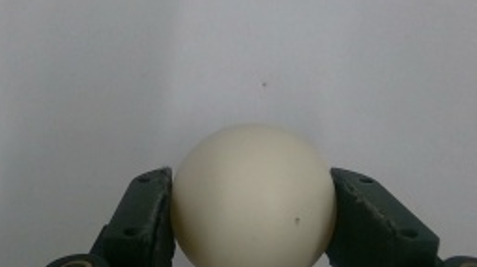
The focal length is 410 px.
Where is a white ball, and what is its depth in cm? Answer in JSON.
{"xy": [251, 191], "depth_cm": 7.3}
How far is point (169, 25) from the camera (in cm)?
14.2
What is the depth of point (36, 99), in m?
0.146
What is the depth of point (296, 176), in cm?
7.8
